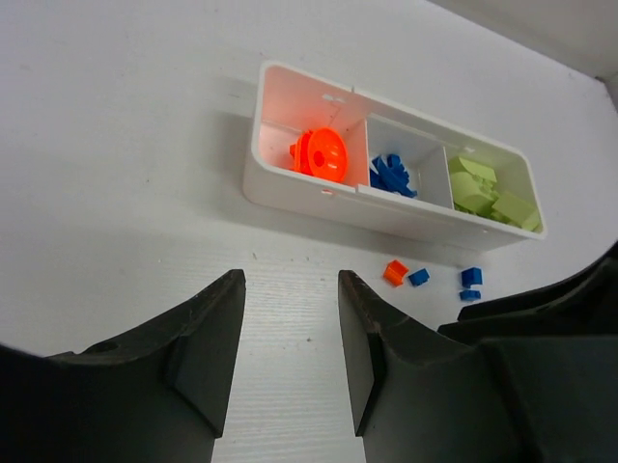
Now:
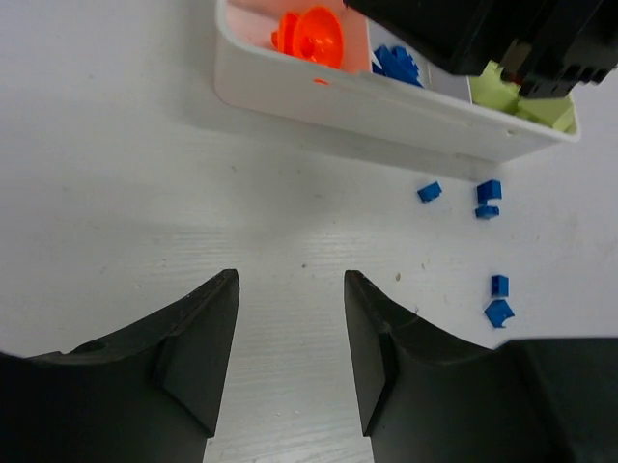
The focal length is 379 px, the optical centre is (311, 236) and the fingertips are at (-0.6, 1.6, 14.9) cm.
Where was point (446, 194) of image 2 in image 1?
[434, 279]
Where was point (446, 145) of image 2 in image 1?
[433, 238]
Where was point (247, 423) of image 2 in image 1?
out of view
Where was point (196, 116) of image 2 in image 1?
[226, 211]
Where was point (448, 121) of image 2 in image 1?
[433, 221]
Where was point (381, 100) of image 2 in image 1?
[377, 207]
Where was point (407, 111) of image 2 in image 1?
[398, 214]
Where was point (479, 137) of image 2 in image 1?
[460, 233]
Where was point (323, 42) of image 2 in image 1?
[332, 154]
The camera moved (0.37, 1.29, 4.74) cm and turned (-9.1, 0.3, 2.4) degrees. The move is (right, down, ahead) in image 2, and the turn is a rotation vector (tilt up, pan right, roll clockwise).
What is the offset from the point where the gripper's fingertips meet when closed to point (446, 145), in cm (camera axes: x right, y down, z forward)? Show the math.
In image 1: (433, 238)
Lens distortion: small
Corrected for the turn = (433, 238) rotated by (9.1, -0.3, -2.4) degrees = (431, 172)
Parallax in y = 172 - 145 = 27 px
Pixels from centre = 172 - 236 = -64 px
Depth = (focal length * move down - pixels from centre * move ahead) / parallax = (379 * 1.29 - (-64) * 4.74) / 27 = (488.91 - (-303.36)) / 27 = 792.27 / 27 = 29.3 cm
Right of the camera ≈ 10.5 cm
Down from the camera ≈ -7.2 cm
Offset = (right, down, depth) - fingertips = (10.5, -7.2, 29.3) - (-0.6, 1.6, 14.9) = (11.1, -8.8, 14.4) cm
Between the fingers? no
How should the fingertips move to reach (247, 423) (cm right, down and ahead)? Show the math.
In image 1: out of view, so can't triangulate
Depth by eye ≈ 19.8 cm
Right of the camera = (x - centre x) * depth / focal length = (247 - 311) * 19.8 / 379 = -3.3 cm
Down from the camera = (y - centre y) * depth / focal length = (423 - 236) * 19.8 / 379 = 9.8 cm
Offset = (right, down, depth) - fingertips = (-3.3, 9.8, 19.8) - (-0.6, 1.6, 14.9) = (-2.7, 8.2, 4.9) cm
Between the fingers? no
